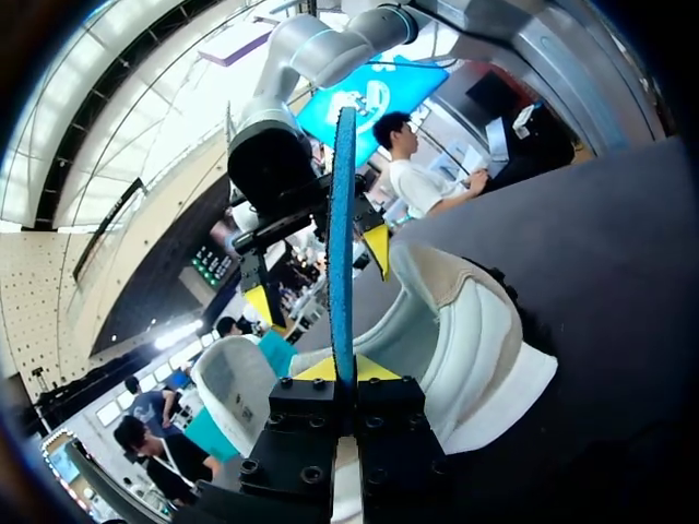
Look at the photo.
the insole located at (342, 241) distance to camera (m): 0.08
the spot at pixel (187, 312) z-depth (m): 5.46
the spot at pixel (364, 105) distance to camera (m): 1.32
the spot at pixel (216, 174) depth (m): 4.93
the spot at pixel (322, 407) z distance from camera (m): 0.07
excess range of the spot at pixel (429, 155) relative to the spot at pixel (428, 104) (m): 1.34
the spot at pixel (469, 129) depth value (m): 1.31
